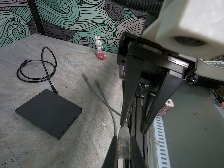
| the switch located at (48, 112) longest visible dimension | 16.2cm |
